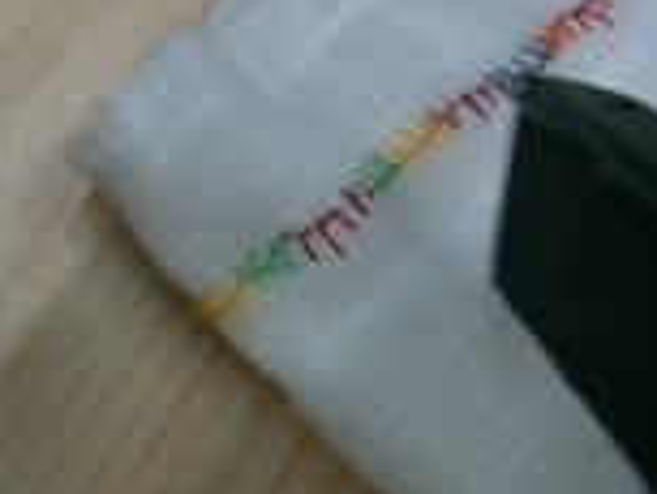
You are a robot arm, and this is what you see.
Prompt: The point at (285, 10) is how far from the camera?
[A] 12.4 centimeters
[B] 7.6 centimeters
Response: A

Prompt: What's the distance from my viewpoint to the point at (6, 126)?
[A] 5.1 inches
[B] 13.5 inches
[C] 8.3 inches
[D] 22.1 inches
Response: A

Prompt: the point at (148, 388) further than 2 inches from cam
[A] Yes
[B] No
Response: A

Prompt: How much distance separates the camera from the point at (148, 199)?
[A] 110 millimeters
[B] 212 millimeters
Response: A

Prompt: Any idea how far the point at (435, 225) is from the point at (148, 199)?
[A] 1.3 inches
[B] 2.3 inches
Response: A

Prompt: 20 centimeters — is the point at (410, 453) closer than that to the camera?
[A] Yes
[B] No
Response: A

